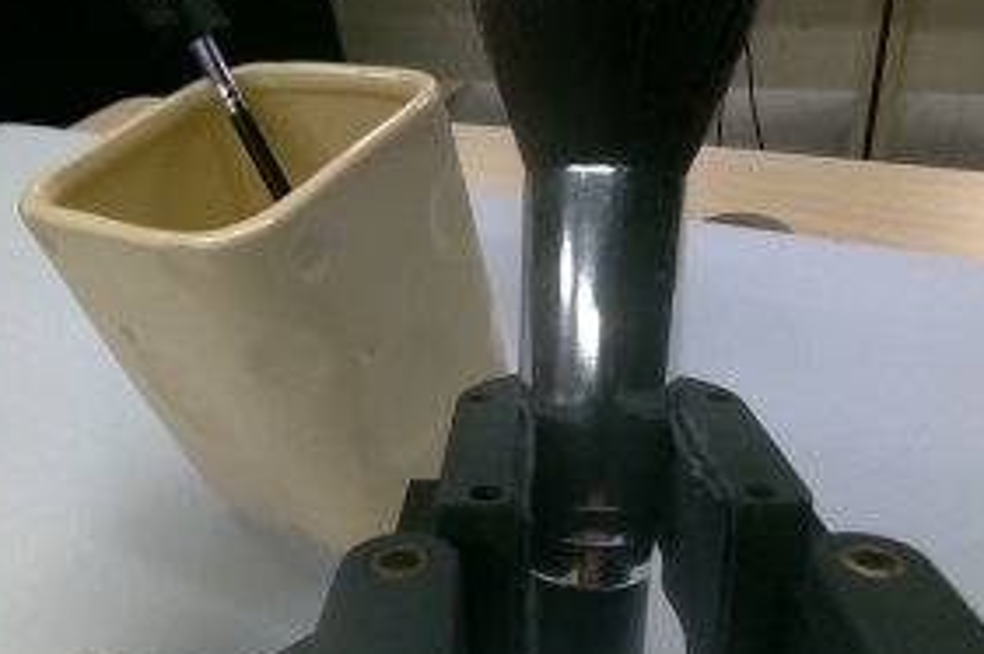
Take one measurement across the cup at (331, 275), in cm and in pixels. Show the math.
Real size ≈ 9.9 cm
Edge pixels: (147, 399), (465, 187)
Size in the image = sqrt((465 - 147)^2 + (399 - 187)^2) = 382 px
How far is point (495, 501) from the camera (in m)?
0.075
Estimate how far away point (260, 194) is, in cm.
22.7
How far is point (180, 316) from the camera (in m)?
0.158
